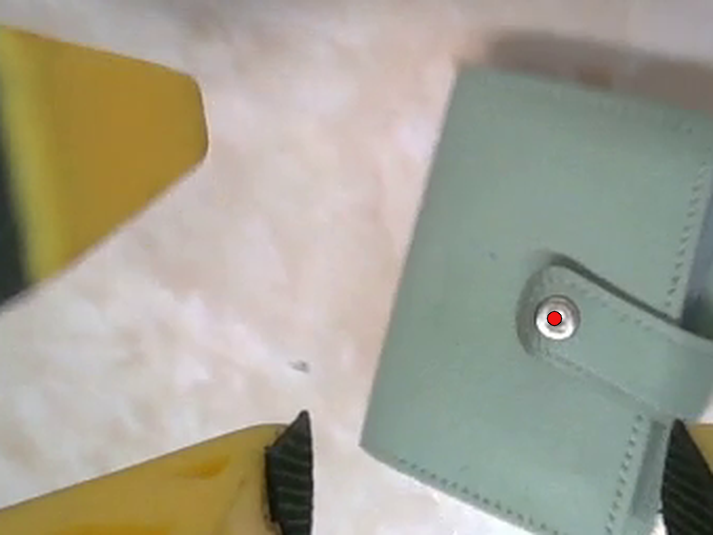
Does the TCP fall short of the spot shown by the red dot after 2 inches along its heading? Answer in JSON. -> {"answer": true}
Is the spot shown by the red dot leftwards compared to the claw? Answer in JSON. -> {"answer": false}
